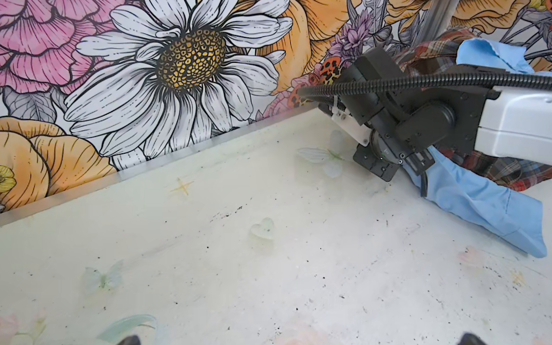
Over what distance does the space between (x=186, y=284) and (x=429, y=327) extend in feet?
0.968

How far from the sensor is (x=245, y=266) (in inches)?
15.80

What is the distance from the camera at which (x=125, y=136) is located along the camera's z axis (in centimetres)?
48.0

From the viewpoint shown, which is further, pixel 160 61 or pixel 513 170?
pixel 513 170

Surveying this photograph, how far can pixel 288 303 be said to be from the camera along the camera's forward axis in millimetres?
375

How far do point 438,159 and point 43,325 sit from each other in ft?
1.766

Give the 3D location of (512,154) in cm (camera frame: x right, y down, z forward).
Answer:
(21.2, -1.5, 26.6)

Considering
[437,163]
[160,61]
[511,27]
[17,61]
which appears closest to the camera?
[17,61]

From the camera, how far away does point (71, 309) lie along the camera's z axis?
35.8 centimetres

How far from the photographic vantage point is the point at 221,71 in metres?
0.498

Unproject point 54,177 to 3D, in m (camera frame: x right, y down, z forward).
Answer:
(-0.301, 0.007, 0.461)

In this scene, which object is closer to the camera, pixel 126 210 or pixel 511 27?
pixel 126 210

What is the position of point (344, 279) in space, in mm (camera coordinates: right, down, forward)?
(88, 128, 398)

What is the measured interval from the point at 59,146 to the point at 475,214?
0.591 meters

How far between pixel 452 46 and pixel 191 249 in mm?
518

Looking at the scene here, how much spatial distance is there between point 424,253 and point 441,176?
12.1 cm

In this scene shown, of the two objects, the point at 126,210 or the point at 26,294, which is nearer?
the point at 26,294

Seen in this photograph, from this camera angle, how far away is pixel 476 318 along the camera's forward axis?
0.375m

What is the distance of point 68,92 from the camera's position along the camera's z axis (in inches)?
15.87

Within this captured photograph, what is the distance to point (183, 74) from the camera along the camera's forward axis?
46.9 cm

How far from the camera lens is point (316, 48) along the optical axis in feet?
1.902

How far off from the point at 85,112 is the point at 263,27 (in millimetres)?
269

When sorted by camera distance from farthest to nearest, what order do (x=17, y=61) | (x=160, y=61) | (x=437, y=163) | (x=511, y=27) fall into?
(x=511, y=27) > (x=437, y=163) > (x=160, y=61) > (x=17, y=61)
